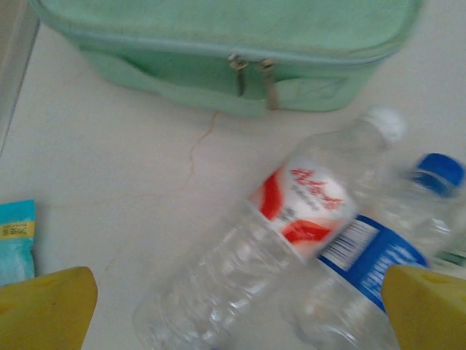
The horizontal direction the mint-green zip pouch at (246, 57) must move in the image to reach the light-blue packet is left.
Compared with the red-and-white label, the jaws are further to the left in the image.
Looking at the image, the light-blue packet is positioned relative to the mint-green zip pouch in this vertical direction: down.
